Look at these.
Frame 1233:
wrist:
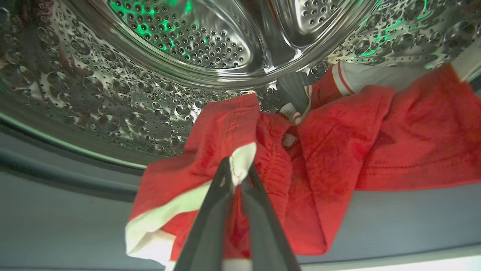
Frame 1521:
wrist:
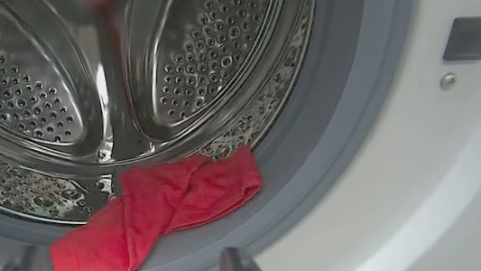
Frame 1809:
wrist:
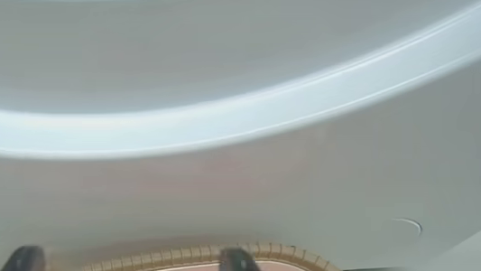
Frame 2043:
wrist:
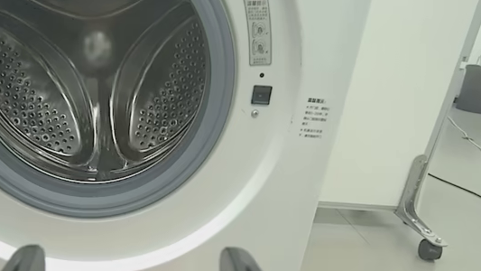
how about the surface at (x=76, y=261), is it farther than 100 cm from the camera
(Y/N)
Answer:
N
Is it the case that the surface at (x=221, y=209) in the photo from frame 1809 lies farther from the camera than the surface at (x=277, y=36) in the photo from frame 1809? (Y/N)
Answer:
Y
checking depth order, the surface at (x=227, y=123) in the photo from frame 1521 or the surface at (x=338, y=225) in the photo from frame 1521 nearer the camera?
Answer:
The surface at (x=338, y=225) in the photo from frame 1521.
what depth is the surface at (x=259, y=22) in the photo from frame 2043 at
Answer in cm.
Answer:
47.3 cm, roughly.
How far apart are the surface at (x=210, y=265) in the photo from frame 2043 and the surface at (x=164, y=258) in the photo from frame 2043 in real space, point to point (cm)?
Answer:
5.7 cm or so.
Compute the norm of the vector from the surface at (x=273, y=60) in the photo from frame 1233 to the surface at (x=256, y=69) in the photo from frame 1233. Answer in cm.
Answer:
approx 3.2 cm
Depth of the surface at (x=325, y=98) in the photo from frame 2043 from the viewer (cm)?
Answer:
49.5 cm or so.
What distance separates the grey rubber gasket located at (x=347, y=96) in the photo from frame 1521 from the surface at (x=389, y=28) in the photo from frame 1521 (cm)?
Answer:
Somewhere around 3.4 cm.
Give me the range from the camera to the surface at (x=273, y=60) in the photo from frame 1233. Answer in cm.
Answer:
Around 31.8 cm.
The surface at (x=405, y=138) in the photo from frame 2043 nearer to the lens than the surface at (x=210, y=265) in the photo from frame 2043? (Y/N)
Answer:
N
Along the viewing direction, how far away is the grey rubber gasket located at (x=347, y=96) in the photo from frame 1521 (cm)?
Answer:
Around 24.1 cm.
